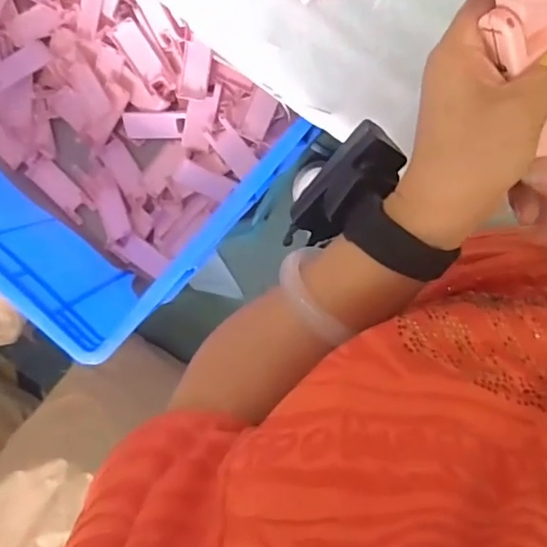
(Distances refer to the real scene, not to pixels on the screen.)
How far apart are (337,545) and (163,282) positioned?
0.46 metres

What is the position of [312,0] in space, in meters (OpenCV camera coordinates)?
(0.034, -0.236, 0.466)

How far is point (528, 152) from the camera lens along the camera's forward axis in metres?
0.26

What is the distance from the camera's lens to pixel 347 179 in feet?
0.99

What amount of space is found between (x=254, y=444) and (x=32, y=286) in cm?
51.4

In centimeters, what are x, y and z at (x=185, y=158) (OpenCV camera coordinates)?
(-12.1, -16.0, 77.8)

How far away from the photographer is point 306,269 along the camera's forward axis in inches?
12.43

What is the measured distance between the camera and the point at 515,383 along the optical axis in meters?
0.25

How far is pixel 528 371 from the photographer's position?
0.836 ft

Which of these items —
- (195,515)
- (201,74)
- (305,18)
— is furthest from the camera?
(201,74)

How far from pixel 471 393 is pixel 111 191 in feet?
2.24

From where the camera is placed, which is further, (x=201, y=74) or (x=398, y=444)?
(x=201, y=74)

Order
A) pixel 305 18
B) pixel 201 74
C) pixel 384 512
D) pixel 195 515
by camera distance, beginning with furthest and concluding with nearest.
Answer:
pixel 201 74
pixel 305 18
pixel 195 515
pixel 384 512

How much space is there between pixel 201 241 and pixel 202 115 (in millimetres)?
228

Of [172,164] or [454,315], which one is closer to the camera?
[454,315]

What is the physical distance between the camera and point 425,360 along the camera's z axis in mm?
254

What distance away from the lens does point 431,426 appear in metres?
0.23

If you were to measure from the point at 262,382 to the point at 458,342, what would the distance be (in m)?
0.12

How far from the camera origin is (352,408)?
9.33 inches

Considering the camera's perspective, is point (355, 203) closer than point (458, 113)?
No

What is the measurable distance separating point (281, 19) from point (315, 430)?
373mm

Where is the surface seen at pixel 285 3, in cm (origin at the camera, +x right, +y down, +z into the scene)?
(1.1, -23.5, 46.9)

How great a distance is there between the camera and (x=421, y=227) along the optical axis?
274 millimetres
